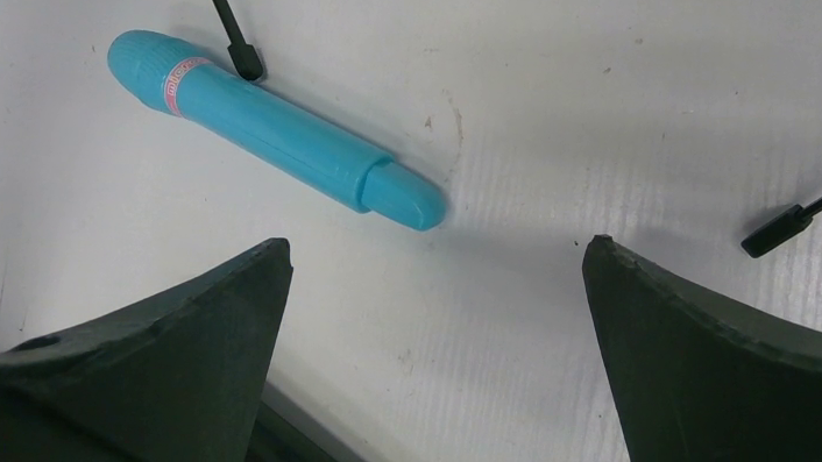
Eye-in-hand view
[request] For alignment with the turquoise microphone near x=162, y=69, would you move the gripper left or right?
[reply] Left
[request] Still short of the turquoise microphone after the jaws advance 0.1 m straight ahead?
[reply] Yes
